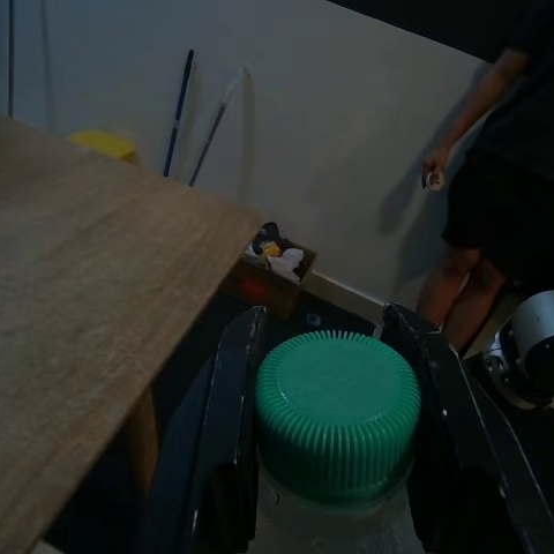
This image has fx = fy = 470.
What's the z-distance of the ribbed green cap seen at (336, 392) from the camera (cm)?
7.5 centimeters.
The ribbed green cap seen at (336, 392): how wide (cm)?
2.5 centimeters.
